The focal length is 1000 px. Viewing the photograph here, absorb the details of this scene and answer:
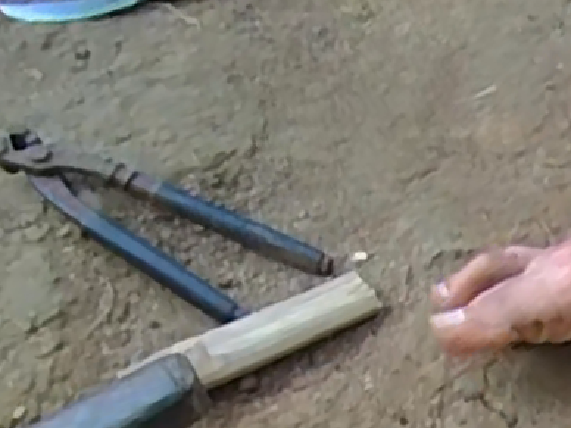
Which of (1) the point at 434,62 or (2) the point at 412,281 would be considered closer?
(2) the point at 412,281

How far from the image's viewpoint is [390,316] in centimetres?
54.2

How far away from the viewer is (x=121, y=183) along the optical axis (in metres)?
0.619

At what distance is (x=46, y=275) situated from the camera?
58.9cm

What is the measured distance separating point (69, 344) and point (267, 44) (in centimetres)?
29.3

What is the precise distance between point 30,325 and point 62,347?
25 millimetres

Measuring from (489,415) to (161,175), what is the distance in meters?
0.262

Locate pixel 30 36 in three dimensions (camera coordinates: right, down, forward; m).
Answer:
(-0.193, -0.134, 0.776)

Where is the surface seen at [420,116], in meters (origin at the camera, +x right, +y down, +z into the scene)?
(0.091, -0.065, 0.674)

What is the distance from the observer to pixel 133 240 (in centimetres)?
59.4

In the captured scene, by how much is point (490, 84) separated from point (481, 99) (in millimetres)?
19

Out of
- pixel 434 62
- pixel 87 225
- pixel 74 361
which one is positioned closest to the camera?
pixel 74 361

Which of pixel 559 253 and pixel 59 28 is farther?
pixel 59 28

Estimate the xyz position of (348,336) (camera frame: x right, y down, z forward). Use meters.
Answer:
(0.034, 0.066, 0.541)

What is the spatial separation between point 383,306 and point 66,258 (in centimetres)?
19.2

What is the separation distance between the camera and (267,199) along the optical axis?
0.622m

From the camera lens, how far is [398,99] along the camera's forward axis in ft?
2.275

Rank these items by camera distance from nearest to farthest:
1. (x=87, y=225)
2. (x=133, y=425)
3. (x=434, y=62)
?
(x=133, y=425) < (x=87, y=225) < (x=434, y=62)

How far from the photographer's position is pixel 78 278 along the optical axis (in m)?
0.591

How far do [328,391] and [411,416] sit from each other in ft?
0.148

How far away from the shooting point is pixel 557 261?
467 millimetres

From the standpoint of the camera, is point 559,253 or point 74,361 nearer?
point 559,253

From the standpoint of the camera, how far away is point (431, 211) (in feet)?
1.956
